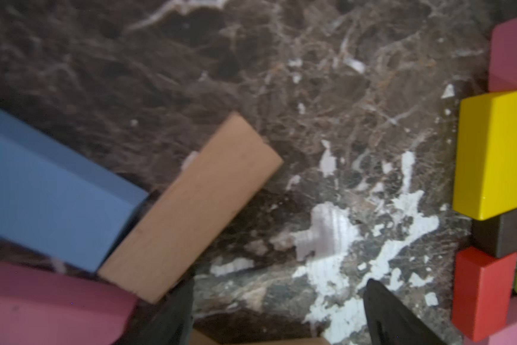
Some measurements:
What is the fingertip distance to the light blue block at (x=68, y=205) in centimetres? No need to be exact. Return JSON.
Answer:
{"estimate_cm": 9}
How far ahead of the fingertips, in the direction they point, is the yellow block at (x=498, y=117) in centimetres? No need to be exact. Return JSON.
Answer:
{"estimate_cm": 3}
can u tell if the yellow block at (x=498, y=117) is left or right of gripper
Return JSON.
Answer:
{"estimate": "right"}
